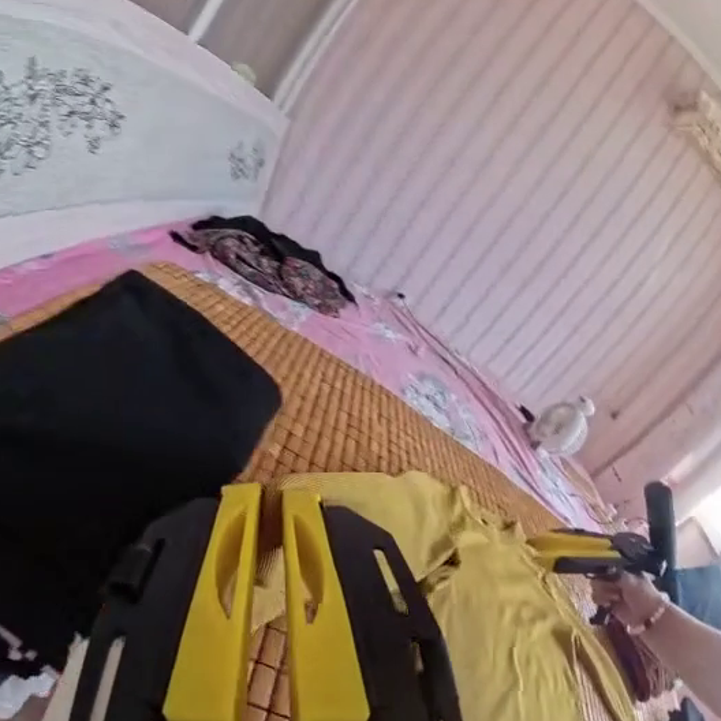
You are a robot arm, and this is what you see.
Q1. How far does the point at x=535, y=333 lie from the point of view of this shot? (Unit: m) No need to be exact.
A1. 2.04 meters

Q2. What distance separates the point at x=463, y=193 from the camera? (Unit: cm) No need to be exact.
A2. 180 centimeters

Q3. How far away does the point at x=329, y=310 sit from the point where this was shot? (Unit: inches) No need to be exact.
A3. 48 inches

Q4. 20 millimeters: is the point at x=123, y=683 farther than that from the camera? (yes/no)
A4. yes

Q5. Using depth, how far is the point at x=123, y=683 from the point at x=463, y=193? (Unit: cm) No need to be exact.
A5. 203 centimeters

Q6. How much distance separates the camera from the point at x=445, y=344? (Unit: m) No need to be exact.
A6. 1.95 meters

